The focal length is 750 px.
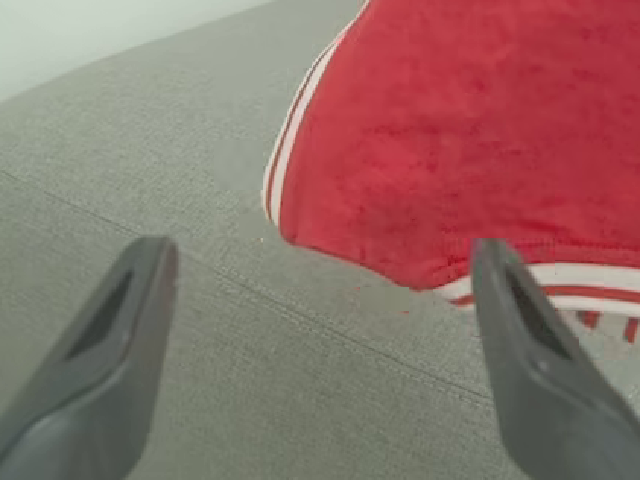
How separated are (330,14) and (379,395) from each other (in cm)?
51.2

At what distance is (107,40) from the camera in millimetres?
715

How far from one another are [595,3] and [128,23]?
1.956ft

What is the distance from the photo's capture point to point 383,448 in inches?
15.62

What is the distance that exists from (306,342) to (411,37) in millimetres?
218

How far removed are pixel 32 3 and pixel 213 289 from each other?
352 mm

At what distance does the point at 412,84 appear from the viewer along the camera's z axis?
238mm

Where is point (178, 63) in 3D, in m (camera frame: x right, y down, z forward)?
(-0.120, -0.152, 0.632)

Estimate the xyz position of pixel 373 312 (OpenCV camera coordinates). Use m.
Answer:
(0.030, 0.041, 0.415)

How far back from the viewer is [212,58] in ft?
2.121

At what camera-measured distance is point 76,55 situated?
0.690 metres

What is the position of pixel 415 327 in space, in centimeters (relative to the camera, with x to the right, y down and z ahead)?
(5.3, 4.8, 40.8)

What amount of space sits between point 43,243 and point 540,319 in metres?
0.427

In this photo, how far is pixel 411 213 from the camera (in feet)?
0.795

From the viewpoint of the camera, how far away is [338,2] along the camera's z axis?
0.855 m

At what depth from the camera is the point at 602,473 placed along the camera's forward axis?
0.090 m

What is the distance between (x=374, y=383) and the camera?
1.308 feet
